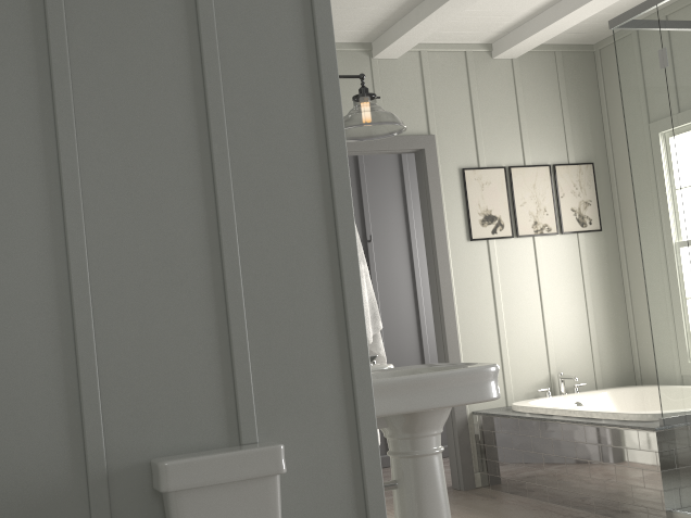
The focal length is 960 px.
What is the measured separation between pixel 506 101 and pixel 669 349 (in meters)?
2.43

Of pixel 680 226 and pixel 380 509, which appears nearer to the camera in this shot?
pixel 380 509

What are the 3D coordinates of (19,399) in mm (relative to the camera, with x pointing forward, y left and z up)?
(2344, 805, -345)

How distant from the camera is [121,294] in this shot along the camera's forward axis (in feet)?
8.08

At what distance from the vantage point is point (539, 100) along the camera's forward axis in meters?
6.35

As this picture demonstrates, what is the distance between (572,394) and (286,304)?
3808 millimetres

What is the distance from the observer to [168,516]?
236cm

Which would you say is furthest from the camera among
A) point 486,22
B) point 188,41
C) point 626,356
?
point 626,356

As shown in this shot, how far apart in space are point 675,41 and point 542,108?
7.23ft

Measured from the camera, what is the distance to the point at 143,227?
98.5 inches

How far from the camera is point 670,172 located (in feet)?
13.9

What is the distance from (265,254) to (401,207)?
4797 mm

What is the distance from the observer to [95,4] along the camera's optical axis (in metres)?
2.52

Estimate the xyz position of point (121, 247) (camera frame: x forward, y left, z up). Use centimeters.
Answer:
(248, 58, 3)

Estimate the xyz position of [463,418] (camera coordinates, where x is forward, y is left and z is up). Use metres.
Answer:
(5.88, -0.72, -0.98)

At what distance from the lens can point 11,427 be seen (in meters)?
2.33

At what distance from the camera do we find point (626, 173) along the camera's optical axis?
20.9 ft

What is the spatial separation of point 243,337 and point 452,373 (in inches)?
28.8

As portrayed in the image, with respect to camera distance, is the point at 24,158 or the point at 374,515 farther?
the point at 374,515

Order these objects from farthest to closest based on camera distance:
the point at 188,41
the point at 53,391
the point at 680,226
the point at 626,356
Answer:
the point at 626,356 → the point at 680,226 → the point at 188,41 → the point at 53,391

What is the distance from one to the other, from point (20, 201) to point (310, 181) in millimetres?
779

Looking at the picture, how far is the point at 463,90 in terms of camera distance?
6.14 metres

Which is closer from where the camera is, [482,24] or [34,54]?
[34,54]
